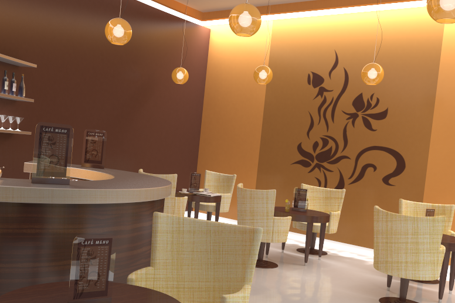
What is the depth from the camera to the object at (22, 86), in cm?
666.0
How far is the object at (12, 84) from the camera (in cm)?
648.8
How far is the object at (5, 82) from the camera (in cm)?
633.3
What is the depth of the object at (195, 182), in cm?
846.1
